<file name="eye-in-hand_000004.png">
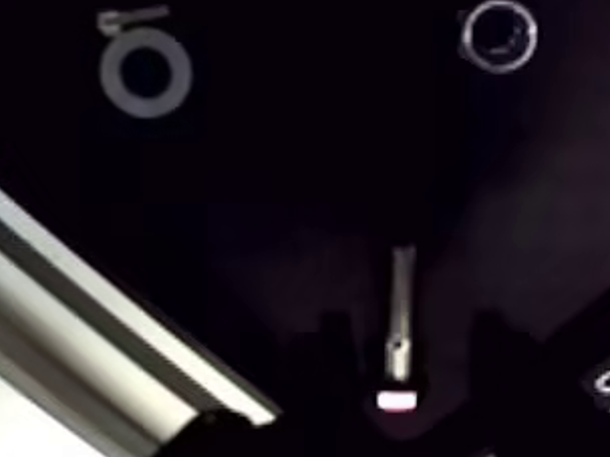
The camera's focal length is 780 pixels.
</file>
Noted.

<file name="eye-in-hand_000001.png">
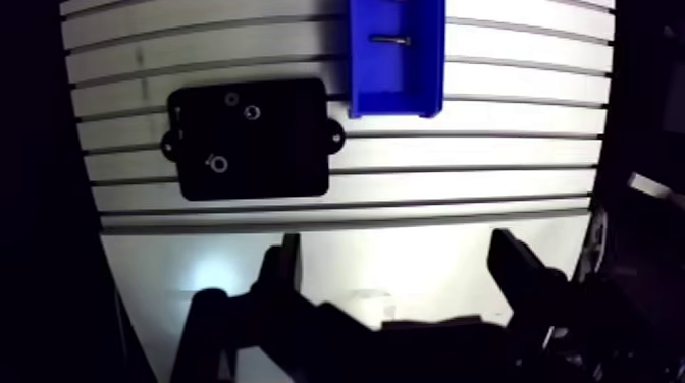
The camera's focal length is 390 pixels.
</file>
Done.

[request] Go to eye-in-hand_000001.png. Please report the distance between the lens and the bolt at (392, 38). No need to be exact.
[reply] ~44 cm
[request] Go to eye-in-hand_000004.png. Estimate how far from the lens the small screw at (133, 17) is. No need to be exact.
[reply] ~18 cm
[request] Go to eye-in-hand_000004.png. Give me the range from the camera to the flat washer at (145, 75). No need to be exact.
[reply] ~19 cm
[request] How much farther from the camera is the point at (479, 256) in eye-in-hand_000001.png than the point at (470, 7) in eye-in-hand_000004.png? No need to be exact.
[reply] 41 cm
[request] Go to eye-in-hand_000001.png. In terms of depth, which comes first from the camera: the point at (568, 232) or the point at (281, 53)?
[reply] the point at (281, 53)
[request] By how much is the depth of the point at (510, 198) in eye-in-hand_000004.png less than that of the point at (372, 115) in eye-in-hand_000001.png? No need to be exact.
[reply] 29 cm
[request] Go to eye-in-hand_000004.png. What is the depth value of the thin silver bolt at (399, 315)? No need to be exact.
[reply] ~20 cm
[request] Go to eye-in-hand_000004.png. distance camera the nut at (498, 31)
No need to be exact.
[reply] ~18 cm
